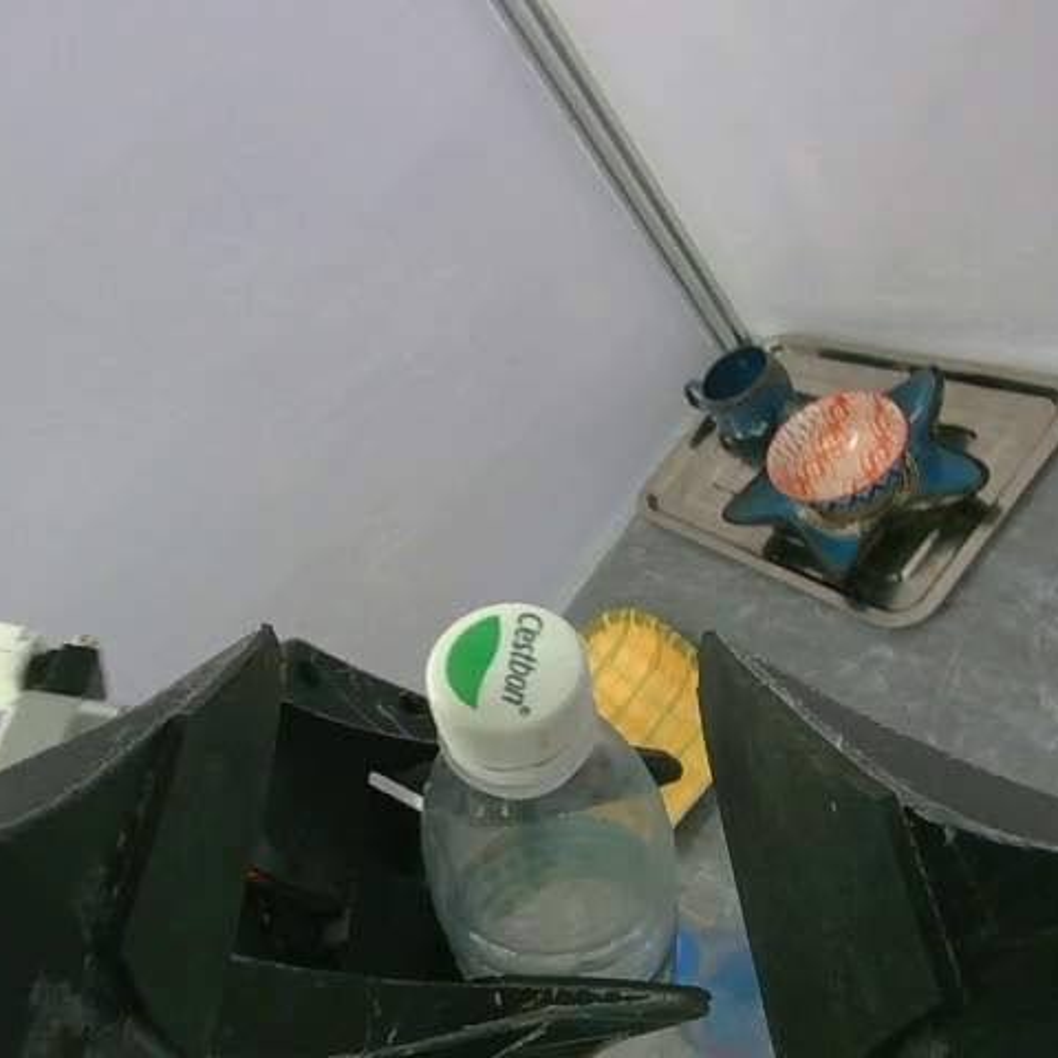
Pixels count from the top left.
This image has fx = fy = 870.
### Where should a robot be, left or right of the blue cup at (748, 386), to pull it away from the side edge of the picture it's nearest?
Left.

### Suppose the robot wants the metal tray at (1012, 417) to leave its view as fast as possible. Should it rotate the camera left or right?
Left.

